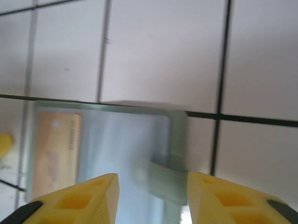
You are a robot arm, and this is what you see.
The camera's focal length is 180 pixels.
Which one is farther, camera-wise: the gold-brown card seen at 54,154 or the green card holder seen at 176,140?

gold-brown card

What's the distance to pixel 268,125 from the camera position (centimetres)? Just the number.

11.0

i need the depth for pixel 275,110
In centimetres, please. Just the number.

10.9

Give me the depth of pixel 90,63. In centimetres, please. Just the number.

16.7

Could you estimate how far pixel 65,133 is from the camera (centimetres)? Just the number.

17.1

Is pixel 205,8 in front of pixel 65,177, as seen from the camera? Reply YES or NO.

YES

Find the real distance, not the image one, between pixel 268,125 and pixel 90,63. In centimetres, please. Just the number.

14.7

